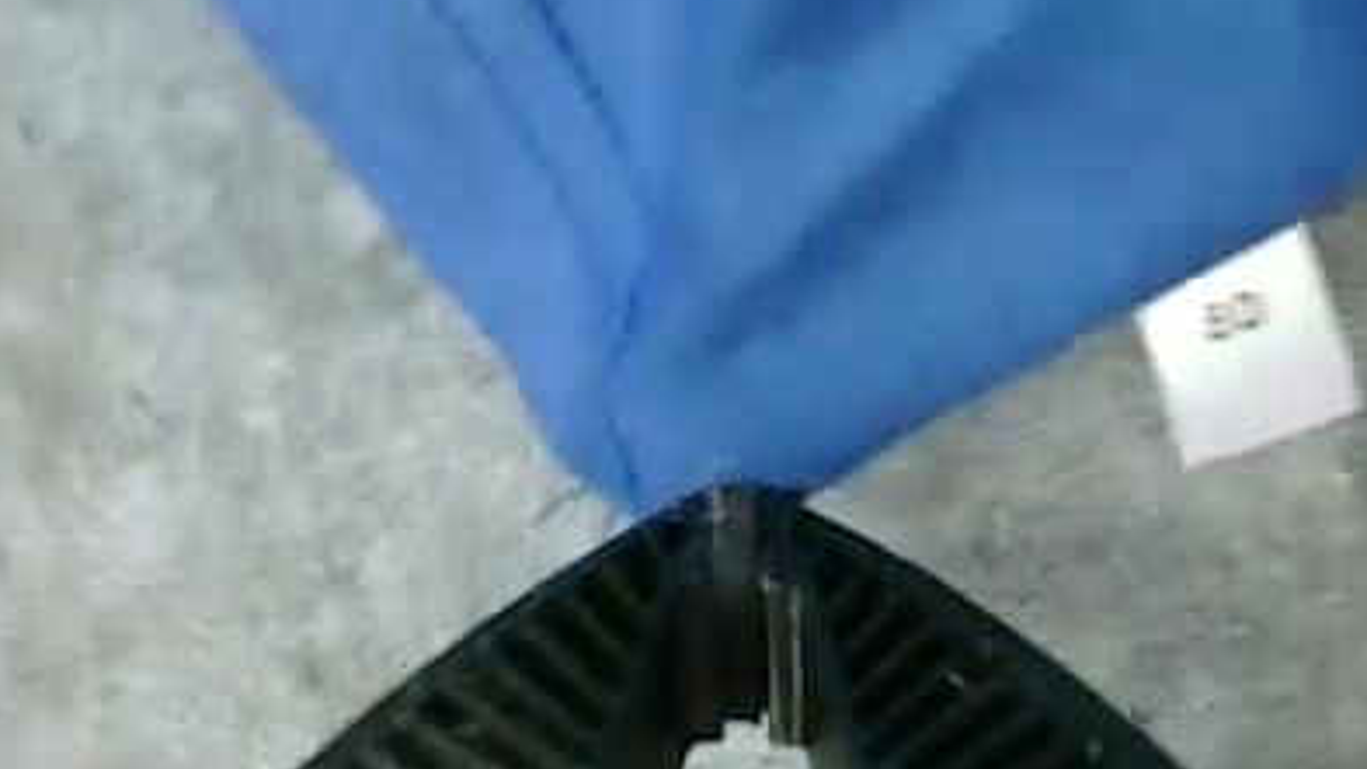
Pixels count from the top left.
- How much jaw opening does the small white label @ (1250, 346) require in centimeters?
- 1.7 cm.
